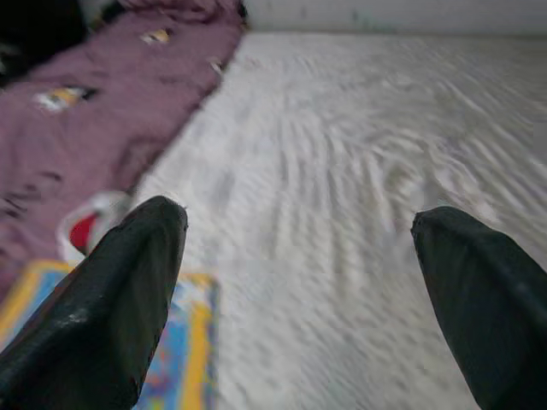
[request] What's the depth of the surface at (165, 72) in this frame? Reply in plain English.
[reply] The surface at (165, 72) has a depth from the camera of 82.3 centimeters.
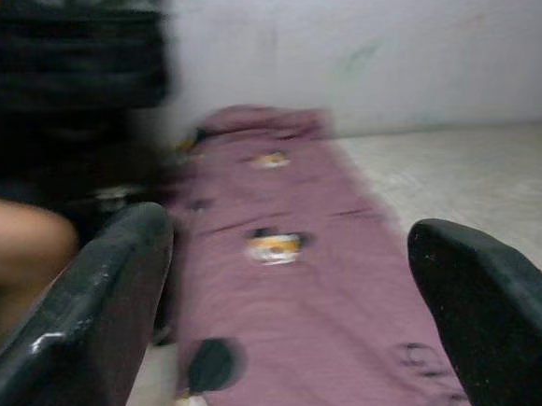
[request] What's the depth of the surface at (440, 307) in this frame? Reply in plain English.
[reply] The surface at (440, 307) has a depth from the camera of 8.8 centimeters.
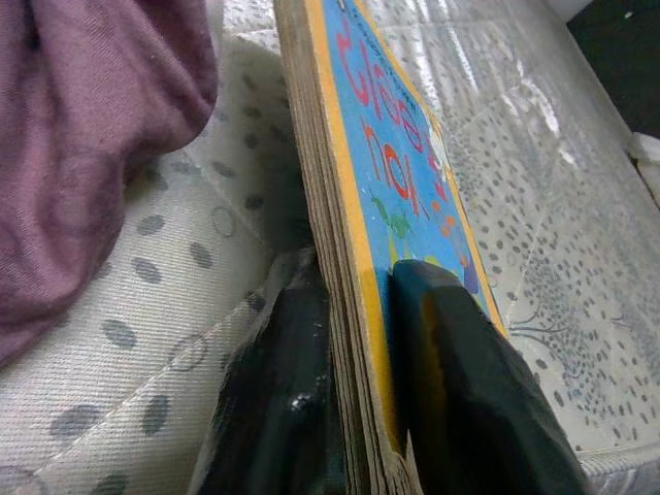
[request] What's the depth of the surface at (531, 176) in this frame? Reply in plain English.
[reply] The surface at (531, 176) has a depth from the camera of 36.2 centimeters.
